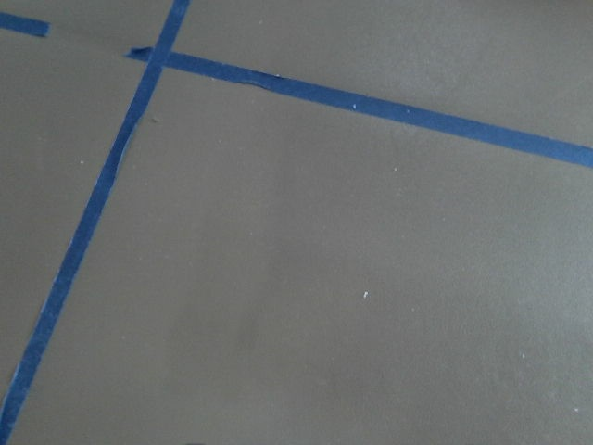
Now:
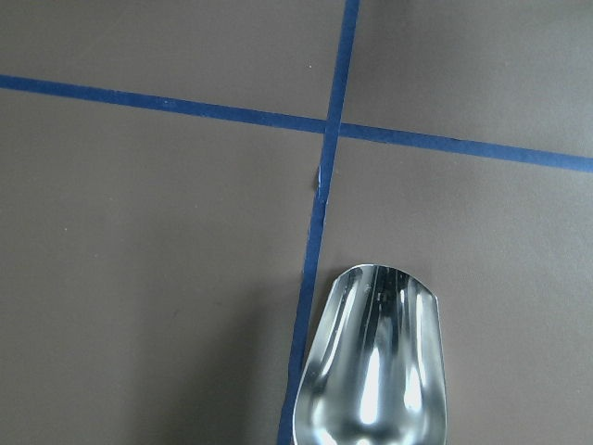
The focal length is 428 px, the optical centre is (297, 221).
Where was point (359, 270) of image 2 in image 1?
out of view
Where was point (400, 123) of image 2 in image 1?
out of view
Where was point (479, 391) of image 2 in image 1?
out of view
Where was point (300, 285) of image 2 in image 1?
out of view
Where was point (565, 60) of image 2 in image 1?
out of view
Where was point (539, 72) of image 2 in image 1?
out of view
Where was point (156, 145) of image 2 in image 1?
out of view
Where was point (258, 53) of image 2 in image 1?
out of view
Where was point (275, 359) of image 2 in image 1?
out of view
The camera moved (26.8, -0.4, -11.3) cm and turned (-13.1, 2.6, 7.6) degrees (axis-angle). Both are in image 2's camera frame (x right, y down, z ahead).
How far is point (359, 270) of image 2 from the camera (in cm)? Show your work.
Same point in image 1: out of view, so can't triangulate
Estimated depth ≈ 30.3 cm
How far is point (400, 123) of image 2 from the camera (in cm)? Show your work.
Same point in image 1: out of view, so can't triangulate
Estimated depth ≈ 30.7 cm
